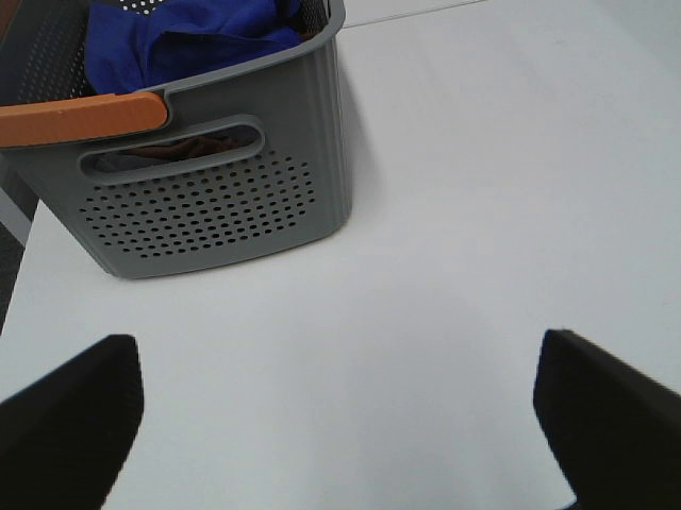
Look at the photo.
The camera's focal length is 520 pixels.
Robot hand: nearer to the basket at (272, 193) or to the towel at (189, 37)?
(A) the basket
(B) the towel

(A)

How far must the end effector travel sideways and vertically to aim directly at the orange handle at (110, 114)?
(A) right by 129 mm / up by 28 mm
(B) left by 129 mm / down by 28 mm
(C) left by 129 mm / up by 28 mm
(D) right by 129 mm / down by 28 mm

(C)

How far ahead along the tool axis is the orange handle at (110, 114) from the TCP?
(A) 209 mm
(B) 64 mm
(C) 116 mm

(A)

